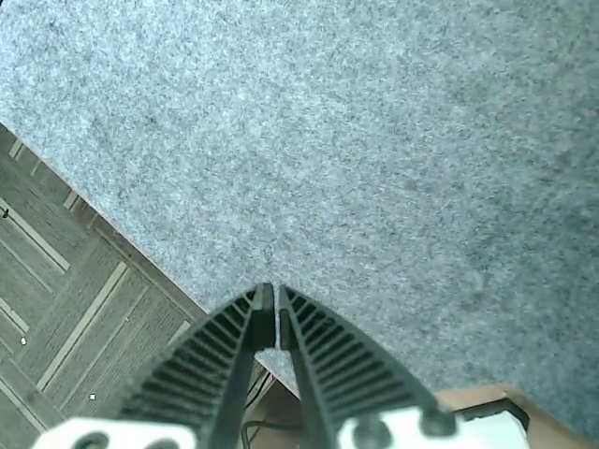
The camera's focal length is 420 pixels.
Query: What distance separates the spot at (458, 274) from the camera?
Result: approx. 244 mm
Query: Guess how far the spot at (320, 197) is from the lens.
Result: approx. 264 mm
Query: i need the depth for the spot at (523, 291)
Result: approx. 234 mm
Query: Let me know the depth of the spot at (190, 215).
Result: approx. 288 mm
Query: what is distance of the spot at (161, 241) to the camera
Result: approx. 295 mm
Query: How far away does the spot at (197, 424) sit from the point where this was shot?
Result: approx. 79 mm
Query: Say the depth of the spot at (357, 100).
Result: approx. 254 mm
